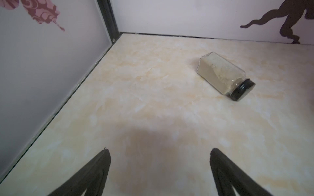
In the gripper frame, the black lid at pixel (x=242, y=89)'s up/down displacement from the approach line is 1 cm up.
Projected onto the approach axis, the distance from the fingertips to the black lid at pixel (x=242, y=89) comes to 11 cm.
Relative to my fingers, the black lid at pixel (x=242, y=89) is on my right.
